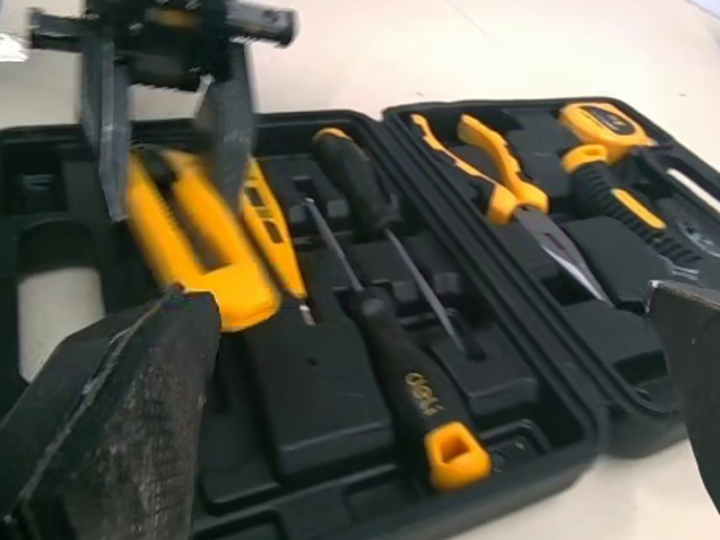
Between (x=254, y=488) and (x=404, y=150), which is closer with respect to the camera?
(x=254, y=488)

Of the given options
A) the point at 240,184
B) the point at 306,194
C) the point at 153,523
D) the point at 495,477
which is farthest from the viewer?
the point at 306,194

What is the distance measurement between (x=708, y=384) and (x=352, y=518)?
0.420ft

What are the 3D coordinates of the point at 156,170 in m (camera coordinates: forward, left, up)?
(0.223, 0.073, 0.035)

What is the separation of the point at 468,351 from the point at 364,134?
0.483 feet

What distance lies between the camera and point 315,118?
13.01 inches

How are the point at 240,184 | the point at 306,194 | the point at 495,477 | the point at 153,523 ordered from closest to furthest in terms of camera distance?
the point at 153,523
the point at 495,477
the point at 240,184
the point at 306,194

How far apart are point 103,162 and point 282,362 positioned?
0.09 metres

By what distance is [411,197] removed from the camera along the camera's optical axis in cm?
29.1

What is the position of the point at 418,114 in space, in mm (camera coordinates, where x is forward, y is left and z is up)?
(350, -32, 89)

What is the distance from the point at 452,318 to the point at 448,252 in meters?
0.03

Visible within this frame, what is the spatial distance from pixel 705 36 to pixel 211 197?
0.64 meters

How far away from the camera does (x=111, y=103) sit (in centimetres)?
21.3

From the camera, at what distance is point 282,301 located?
0.775 ft

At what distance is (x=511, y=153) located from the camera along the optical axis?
332 mm

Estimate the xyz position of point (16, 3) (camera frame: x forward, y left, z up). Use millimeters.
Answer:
(434, 239, 185)

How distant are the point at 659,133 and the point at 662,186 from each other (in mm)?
59

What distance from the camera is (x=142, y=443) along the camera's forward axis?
0.07 m

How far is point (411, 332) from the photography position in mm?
236

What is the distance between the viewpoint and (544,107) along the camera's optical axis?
38.8 cm

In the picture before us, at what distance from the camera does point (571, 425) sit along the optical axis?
208 millimetres

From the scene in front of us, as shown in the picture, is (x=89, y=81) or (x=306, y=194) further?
(x=306, y=194)

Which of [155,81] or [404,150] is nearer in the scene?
[155,81]
